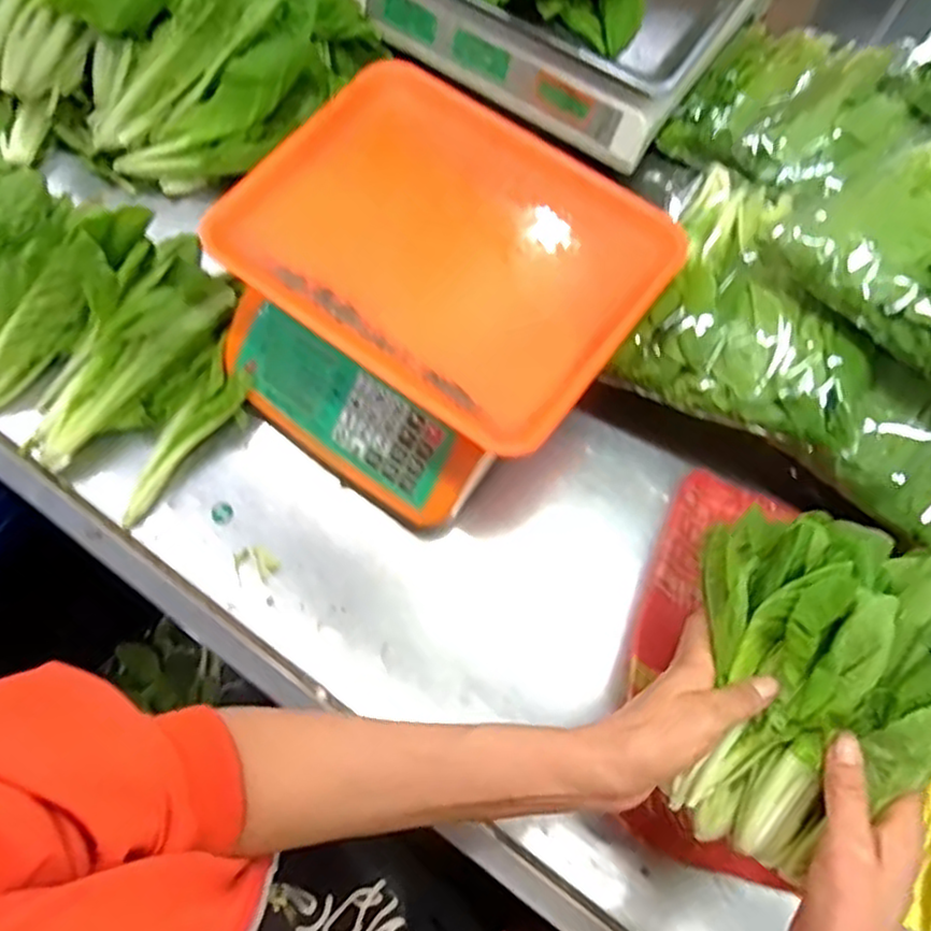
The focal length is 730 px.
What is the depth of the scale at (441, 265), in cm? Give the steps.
Edge pixels: (262, 160), (577, 404)
True span ≈ 31.2 cm
Span in pixels = √((577 − 262)² + (404 − 160)²) = 398 px
Distance = focal length × true span / span in pixels = 730 × 31.2 / 398 = 57.2 cm
